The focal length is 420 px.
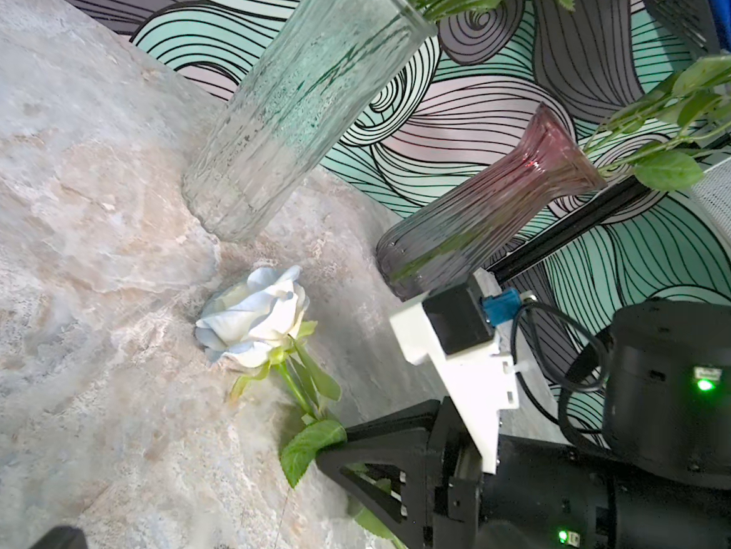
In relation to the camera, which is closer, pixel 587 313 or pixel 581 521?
pixel 581 521

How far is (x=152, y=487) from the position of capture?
0.192 meters

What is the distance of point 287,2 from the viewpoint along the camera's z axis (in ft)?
1.500

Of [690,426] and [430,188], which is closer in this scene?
[690,426]

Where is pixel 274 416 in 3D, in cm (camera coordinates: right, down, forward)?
(-6.4, 9.2, 27.8)

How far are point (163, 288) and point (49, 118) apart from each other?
0.459 ft

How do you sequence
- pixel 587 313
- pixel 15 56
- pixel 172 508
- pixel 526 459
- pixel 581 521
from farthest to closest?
1. pixel 587 313
2. pixel 15 56
3. pixel 526 459
4. pixel 581 521
5. pixel 172 508

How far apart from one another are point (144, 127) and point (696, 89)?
1.598 feet

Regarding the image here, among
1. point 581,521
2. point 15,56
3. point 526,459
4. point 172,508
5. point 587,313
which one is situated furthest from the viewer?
point 587,313

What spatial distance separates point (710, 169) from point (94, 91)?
2.549 ft

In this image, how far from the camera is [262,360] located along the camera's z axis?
27.2cm

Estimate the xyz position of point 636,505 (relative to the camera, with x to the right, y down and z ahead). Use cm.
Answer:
(12.5, 10.4, 22.3)

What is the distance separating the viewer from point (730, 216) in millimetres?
668

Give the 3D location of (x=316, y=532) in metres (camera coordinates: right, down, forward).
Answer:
(-0.032, 0.153, 0.255)

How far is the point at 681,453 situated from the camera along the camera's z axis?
0.210m

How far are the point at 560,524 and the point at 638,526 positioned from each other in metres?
0.031

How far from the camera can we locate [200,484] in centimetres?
21.3

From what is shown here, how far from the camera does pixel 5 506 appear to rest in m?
0.142

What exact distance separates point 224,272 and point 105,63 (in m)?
0.208

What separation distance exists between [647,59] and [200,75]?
575mm

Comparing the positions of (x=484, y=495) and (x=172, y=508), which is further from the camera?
(x=484, y=495)

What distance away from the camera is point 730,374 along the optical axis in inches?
7.99

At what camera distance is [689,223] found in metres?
0.777
